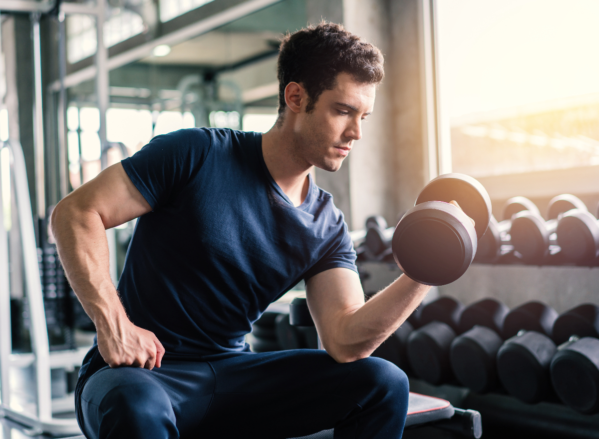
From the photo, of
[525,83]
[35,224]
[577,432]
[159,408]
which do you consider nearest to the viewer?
[159,408]

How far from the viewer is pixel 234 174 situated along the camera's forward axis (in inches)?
54.2

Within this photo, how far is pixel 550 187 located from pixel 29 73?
199 inches

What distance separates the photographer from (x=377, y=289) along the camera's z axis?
368cm

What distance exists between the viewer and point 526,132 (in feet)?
10.2

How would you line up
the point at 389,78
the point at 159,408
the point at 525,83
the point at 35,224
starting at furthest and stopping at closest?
the point at 35,224 → the point at 389,78 → the point at 525,83 → the point at 159,408

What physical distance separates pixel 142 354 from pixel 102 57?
2.54 m

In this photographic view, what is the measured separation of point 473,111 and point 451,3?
26.4 inches

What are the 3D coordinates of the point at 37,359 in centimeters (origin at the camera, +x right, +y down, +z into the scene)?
(-107, 57, 237)

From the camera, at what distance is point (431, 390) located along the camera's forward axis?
3.02 m

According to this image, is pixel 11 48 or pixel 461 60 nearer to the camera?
pixel 461 60

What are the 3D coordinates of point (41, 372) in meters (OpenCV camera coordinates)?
(-1.05, 0.62, 2.38)

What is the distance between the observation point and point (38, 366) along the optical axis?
2.37m

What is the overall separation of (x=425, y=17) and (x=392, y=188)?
1062 millimetres

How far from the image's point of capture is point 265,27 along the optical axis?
14.7 ft

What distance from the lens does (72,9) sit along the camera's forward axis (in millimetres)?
3143

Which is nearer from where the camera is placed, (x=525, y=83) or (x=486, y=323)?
(x=486, y=323)

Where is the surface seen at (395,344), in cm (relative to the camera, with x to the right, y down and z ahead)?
(44, 57, 267)

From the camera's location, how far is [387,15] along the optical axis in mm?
3729

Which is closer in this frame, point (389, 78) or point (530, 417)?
point (530, 417)

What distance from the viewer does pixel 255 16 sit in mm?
4465

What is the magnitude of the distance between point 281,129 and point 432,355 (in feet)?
4.71

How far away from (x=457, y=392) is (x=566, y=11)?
196cm
